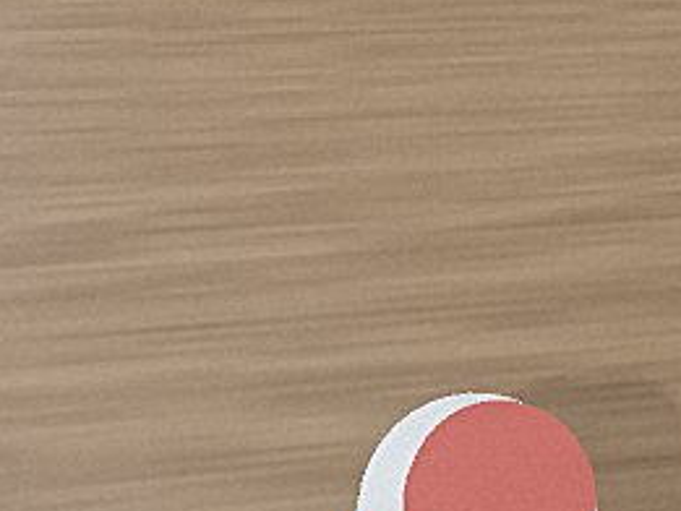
nearest pick (pixel column 658, row 113, the bottle near column 473, row 509):
bottle near column 473, row 509
pixel column 413, row 225 depth value (mm):
285
distance between the bottle near column 473, row 509 and pixel column 293, row 3 (mm):
184
camera depth of pixel column 293, row 3 (mm):
306
depth to pixel column 648, row 272 (mm):
280
